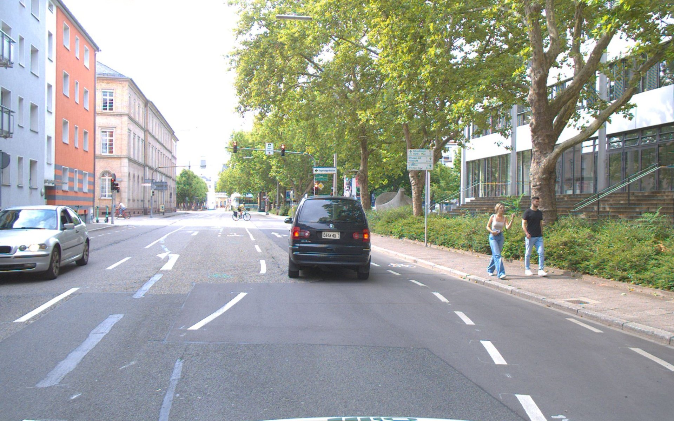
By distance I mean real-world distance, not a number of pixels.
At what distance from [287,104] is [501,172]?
1763 centimetres

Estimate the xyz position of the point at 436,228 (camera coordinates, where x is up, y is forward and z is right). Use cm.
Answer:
(-80, 2174, 360)

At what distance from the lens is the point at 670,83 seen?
2719 cm

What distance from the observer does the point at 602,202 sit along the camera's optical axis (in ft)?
78.3

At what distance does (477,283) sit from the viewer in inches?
478

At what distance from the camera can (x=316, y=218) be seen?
11507 mm

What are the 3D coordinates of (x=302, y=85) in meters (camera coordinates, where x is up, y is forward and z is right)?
(7.89, 38.71, -2.77)

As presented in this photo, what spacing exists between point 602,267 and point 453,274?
3492mm

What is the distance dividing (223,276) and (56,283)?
317 centimetres

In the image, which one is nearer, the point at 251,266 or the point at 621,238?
the point at 621,238

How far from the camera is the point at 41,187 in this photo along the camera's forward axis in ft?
99.0

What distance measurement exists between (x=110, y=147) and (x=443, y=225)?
1824 inches

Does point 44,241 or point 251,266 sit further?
point 251,266

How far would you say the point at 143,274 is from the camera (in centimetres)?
1209

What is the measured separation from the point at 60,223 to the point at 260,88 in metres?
17.6

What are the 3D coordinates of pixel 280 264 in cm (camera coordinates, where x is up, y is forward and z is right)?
(-143, 1486, -163)

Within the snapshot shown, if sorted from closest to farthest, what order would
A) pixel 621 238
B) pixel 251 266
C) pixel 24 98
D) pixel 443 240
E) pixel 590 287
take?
pixel 590 287, pixel 621 238, pixel 251 266, pixel 443 240, pixel 24 98

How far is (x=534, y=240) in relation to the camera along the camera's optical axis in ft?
42.7

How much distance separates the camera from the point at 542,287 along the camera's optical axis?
11023 millimetres

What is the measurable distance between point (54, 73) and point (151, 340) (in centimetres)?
3180

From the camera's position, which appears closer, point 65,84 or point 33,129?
point 33,129

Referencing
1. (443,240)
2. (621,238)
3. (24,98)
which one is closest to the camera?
(621,238)

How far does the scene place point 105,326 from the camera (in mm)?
6968
